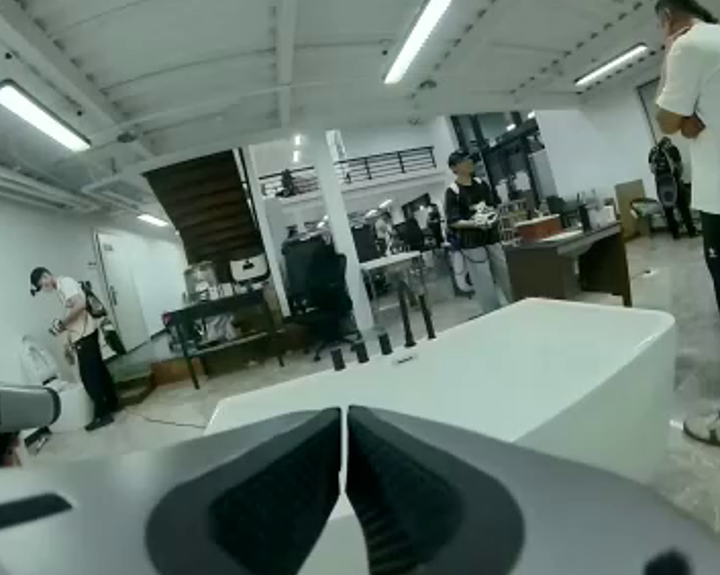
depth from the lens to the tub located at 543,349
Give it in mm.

About 927 mm

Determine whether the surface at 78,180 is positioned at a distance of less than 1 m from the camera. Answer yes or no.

No

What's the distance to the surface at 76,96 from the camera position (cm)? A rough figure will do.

About 162 cm

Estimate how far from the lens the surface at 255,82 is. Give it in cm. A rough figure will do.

About 269 cm

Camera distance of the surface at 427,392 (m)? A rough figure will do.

About 0.90 m

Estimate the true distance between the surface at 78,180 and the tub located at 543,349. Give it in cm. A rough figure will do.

About 516 cm

